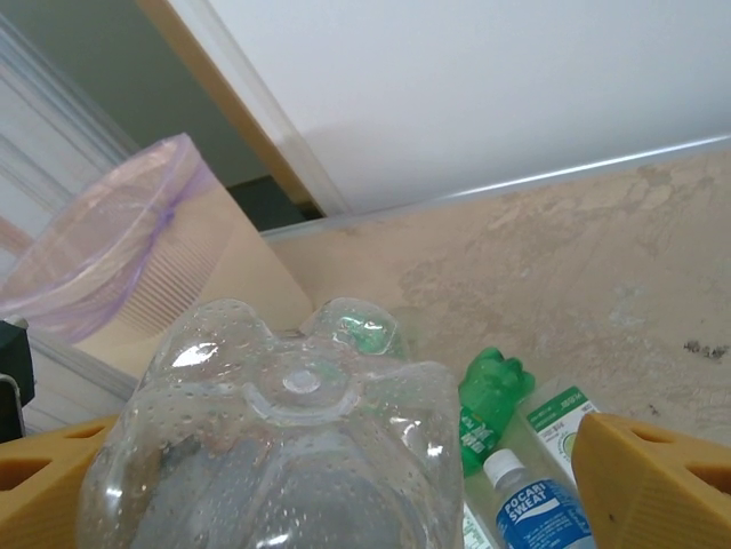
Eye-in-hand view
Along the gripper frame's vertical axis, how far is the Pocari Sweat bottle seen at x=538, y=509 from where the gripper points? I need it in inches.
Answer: down: 9.0 inches
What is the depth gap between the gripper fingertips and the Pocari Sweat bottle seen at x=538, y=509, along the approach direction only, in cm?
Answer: about 14.6 centimeters
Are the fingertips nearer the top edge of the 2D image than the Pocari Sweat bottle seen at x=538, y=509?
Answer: yes
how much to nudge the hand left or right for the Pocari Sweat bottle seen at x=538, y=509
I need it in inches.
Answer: right: 4.9 inches
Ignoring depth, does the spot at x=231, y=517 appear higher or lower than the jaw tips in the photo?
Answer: lower
